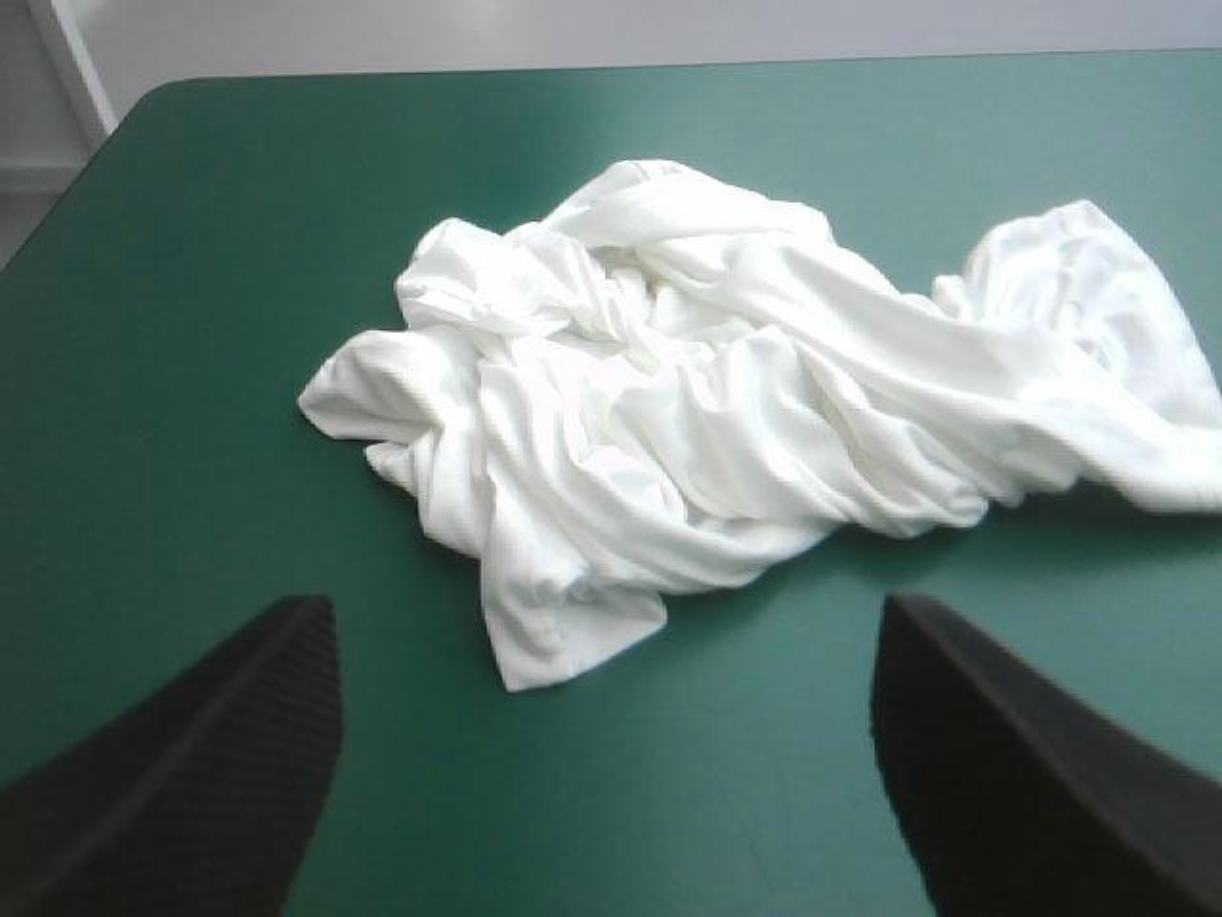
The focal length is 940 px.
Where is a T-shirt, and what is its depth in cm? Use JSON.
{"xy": [764, 400], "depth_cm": 34.6}
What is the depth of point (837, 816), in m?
0.276
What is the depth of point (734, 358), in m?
0.350
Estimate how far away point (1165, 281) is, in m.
0.456
